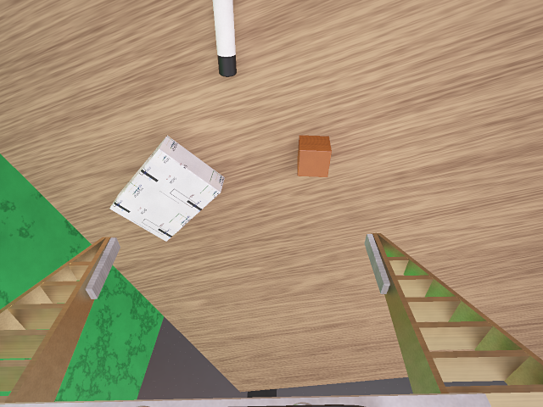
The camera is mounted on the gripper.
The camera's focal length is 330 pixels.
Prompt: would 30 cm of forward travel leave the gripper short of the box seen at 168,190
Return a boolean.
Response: False

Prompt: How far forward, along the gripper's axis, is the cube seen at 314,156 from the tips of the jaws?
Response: 13.1 cm.

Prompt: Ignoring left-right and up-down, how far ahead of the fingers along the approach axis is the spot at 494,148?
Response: 14.5 cm.

